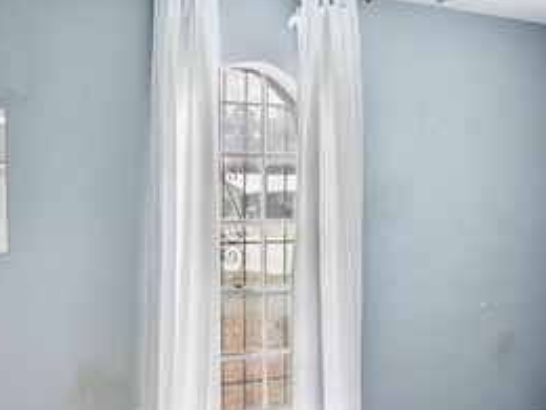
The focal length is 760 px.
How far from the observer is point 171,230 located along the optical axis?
11.4ft

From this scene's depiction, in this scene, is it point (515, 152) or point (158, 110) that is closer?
point (158, 110)

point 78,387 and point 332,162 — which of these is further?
point 332,162

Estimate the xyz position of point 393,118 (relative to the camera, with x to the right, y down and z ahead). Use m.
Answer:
(0.66, -0.48, 4.35)

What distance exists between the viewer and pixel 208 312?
3547 mm

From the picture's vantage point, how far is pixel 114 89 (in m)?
3.45

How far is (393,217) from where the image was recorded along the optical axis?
436 cm

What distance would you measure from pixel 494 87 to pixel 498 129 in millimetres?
253

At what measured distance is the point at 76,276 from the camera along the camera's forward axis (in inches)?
132

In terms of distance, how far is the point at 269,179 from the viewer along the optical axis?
4154mm

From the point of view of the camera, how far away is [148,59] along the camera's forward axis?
11.6ft

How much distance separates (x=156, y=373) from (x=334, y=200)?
1282 mm

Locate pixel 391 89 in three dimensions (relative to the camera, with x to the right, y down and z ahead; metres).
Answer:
(0.64, -0.64, 4.34)

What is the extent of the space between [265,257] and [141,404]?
107 cm

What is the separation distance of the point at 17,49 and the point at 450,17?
2.57 meters

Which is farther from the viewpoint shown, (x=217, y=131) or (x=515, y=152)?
(x=515, y=152)

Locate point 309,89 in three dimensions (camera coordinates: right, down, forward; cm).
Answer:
(18, -59, 395)

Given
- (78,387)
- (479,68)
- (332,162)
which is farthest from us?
(479,68)

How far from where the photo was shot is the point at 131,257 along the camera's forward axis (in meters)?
3.48

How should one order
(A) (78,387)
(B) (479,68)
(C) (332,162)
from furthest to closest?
(B) (479,68), (C) (332,162), (A) (78,387)

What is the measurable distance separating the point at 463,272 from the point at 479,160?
671 millimetres

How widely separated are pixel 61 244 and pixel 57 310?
0.96 feet

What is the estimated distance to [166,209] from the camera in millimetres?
3465
